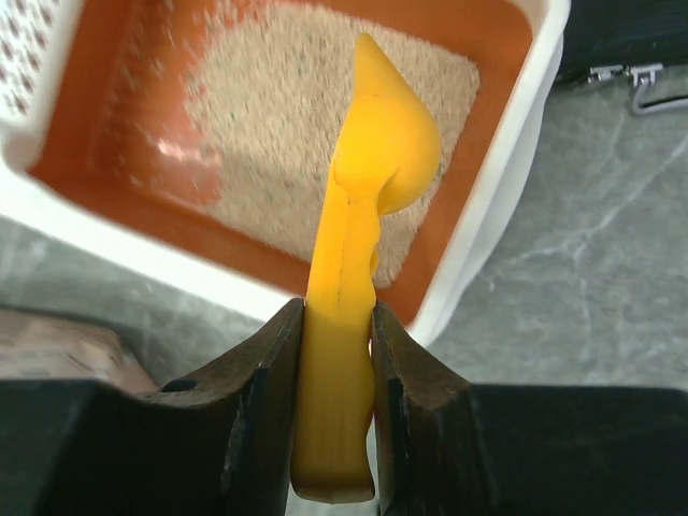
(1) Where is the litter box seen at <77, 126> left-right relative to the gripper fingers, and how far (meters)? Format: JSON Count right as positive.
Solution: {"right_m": -0.231}
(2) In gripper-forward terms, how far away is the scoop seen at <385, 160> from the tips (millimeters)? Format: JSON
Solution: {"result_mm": 52}
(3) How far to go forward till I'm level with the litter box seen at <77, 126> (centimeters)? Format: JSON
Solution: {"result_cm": 23.0}
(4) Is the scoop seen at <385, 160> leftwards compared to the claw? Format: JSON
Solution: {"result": false}
